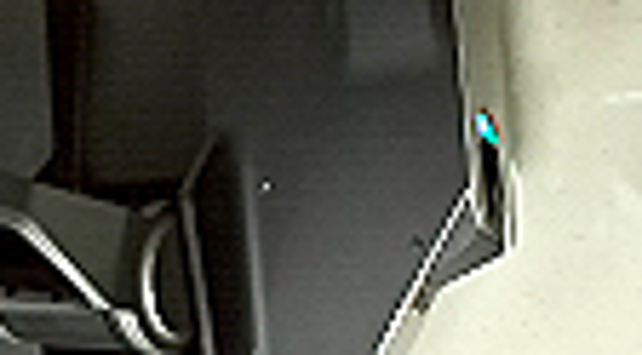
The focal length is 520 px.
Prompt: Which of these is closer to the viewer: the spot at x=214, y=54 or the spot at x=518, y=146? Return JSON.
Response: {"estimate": "spot at x=214, y=54"}

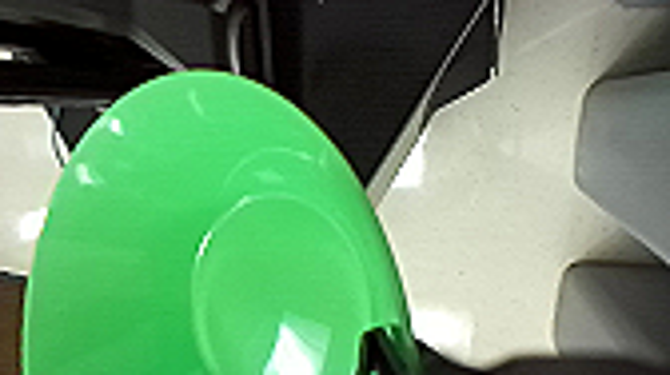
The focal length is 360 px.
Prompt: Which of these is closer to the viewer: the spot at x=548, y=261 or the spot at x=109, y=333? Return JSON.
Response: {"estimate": "spot at x=109, y=333"}

